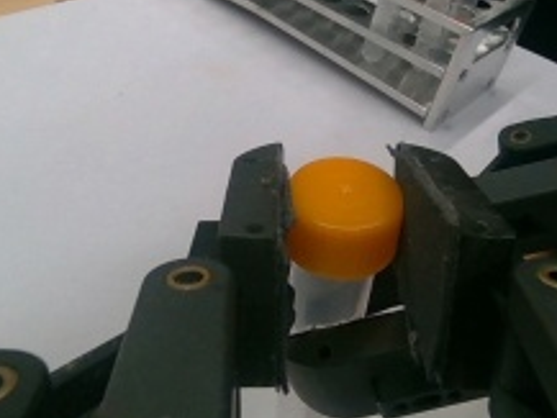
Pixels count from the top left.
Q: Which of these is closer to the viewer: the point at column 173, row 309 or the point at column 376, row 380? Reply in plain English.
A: Comparing how far the point at column 173, row 309 and the point at column 376, row 380 are from the camera, the nearer is the point at column 173, row 309.
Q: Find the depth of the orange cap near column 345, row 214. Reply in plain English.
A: The distance between the lens and the orange cap near column 345, row 214 is 8.5 cm.
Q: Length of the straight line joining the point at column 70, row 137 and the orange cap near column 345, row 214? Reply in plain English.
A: Taking depth into account, the point at column 70, row 137 and the orange cap near column 345, row 214 are 25.1 cm apart.
